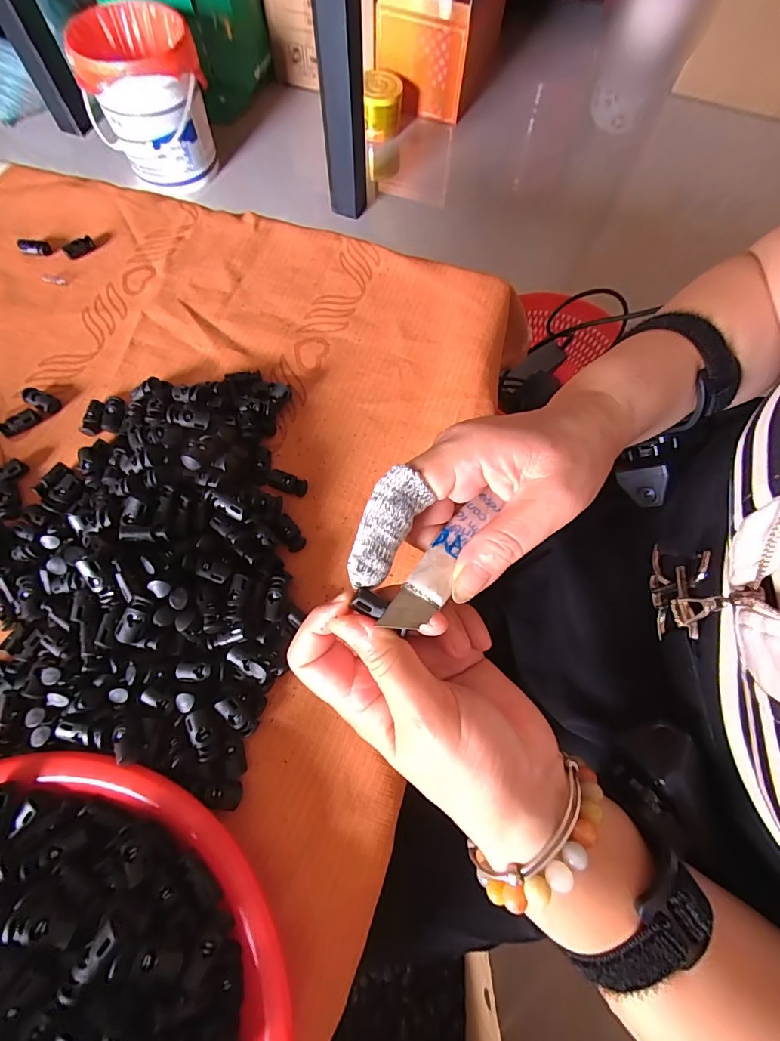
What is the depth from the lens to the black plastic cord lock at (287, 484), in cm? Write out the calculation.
Edges: (266, 475), (307, 491)
True span across the view ≈ 3.1 cm
Span in the image = √((307 - 266)² + (491 - 475)²) = 44 px
Focal length ≈ 420 px
Depth = focal length · true span / span in the image = 420 · 3.1 / 44 = 29.6 cm
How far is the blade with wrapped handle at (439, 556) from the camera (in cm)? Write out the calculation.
Edges: (493, 493), (397, 631)
True span across the view ≈ 7.6 cm
Span in the image = √((493 - 397)² + (631 - 493)²) = 168 px
Depth = focal length · true span / span in the image = 420 · 7.6 / 168 = 19.0 cm
